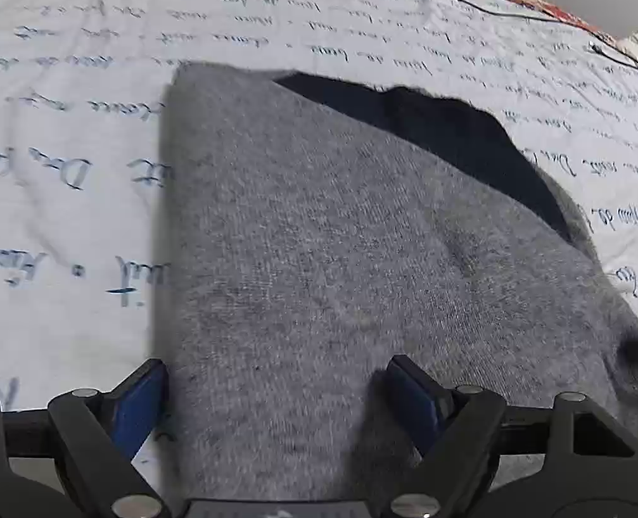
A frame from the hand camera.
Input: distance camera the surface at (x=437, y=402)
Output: 11cm.
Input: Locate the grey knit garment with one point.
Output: (x=334, y=251)
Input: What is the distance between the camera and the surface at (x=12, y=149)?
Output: 20cm.
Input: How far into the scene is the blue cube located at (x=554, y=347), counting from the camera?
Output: Not in view.
